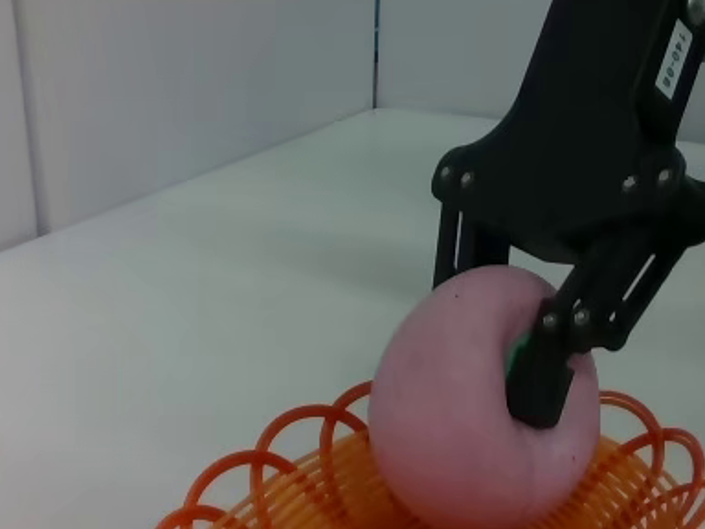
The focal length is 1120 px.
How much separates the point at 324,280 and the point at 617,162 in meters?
0.29

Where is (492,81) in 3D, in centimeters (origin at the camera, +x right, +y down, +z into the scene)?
(10.7, -13.9, 86.1)

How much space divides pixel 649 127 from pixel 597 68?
0.02 metres

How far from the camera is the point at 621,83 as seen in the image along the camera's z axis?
0.28 meters

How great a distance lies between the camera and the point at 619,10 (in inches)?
11.38

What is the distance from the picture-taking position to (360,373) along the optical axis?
454 millimetres

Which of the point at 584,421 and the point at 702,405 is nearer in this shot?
the point at 584,421

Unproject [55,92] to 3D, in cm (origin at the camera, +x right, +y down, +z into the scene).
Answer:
(-15.3, -8.8, 59.3)

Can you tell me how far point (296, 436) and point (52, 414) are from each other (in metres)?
0.09

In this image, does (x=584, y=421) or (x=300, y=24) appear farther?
(x=300, y=24)

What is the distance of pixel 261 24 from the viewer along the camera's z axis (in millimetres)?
742

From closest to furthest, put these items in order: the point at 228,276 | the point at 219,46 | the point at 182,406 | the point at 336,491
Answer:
the point at 336,491 < the point at 182,406 < the point at 228,276 < the point at 219,46

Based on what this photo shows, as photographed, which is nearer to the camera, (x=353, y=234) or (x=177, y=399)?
(x=177, y=399)

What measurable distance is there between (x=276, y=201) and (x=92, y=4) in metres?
0.15

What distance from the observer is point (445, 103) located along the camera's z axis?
0.88m

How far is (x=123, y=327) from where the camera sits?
49.5cm

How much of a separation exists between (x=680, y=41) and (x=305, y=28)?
1.719 feet

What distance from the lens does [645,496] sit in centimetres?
32.1

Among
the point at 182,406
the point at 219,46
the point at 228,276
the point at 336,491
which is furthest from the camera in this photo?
the point at 219,46

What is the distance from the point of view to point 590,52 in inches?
11.47

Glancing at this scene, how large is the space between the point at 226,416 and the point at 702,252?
0.30 m

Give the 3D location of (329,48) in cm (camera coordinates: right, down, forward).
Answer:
(-1.6, -15.6, 82.2)

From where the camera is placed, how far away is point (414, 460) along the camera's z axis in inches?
10.90
